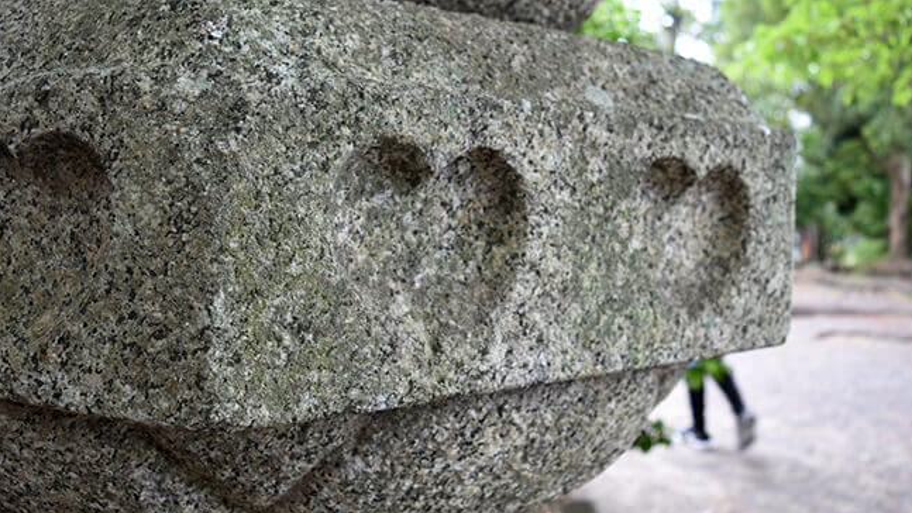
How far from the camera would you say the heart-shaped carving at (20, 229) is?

approx. 33.9 in

